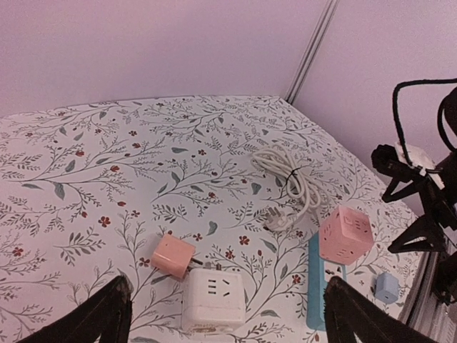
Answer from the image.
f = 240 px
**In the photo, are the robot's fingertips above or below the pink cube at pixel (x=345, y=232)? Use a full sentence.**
In the photo, the robot's fingertips are below the pink cube at pixel (x=345, y=232).

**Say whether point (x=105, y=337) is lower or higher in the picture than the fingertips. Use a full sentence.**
Point (x=105, y=337) is lower in the picture.

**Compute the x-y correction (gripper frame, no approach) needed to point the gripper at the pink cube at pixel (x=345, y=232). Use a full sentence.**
The alignment correction needed for the pink cube at pixel (x=345, y=232) in gripper coordinates is 15.3 cm right and 10.8 cm down.

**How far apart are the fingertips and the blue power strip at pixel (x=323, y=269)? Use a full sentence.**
From the fingertips, the distance to the blue power strip at pixel (x=323, y=269) comes to 26.1 cm.

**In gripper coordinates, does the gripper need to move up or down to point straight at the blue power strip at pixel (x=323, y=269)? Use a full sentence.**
For pointing at the blue power strip at pixel (x=323, y=269), the required vertical shift in gripper coordinates is down.

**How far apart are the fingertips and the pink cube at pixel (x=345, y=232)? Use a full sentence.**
From the fingertips, the distance to the pink cube at pixel (x=345, y=232) comes to 24.7 cm.

